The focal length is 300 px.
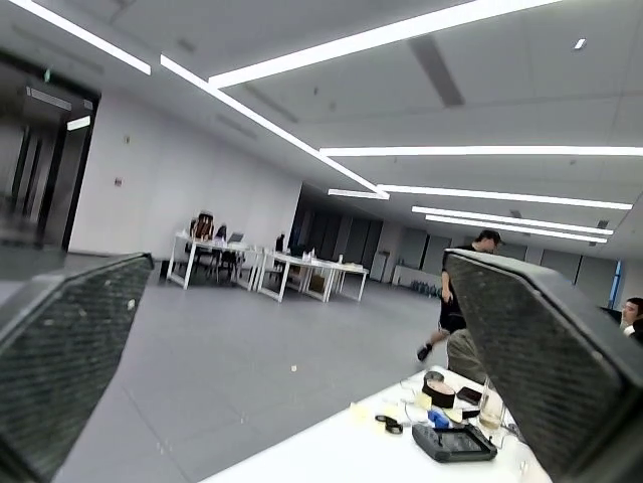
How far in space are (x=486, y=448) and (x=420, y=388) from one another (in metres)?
0.325

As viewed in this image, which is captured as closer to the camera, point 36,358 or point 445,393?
point 36,358

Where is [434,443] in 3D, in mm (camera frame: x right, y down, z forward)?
(281, 458, 727)

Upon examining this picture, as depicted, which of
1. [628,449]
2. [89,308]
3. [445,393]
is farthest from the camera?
[445,393]

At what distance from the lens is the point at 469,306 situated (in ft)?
0.270

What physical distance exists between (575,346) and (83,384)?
0.095 meters

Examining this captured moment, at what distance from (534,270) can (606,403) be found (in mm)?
27

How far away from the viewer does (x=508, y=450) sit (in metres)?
0.813

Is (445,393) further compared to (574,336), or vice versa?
(445,393)

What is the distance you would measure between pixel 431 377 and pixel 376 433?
46.4cm

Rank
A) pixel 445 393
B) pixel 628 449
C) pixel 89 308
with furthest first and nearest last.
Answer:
pixel 445 393 > pixel 89 308 > pixel 628 449

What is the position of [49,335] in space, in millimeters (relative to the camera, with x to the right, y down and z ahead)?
(-49, 16, 56)

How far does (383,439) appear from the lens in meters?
0.739

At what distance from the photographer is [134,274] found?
85mm

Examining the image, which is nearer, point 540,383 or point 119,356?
point 540,383

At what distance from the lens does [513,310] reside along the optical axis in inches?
2.57

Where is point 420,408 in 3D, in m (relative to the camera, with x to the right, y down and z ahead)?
(0.320, 0.485, 0.940)

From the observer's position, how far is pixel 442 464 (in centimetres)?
70.0

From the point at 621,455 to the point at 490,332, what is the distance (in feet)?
0.101

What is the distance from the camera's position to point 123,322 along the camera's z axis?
0.266 feet

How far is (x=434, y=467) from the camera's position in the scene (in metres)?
0.686

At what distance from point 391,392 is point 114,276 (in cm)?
107.8

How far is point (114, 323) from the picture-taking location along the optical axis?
7.7cm
